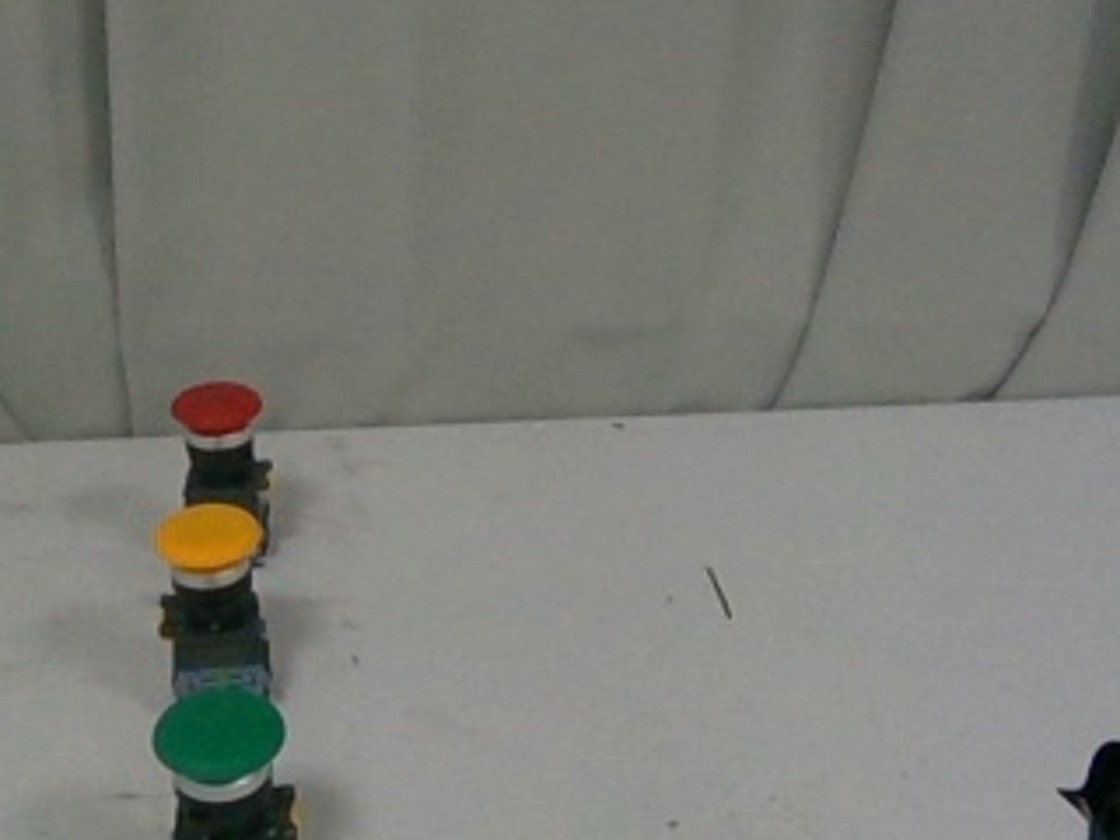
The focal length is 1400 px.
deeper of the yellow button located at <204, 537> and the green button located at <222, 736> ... The yellow button.
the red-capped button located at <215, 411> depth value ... 23 inches.
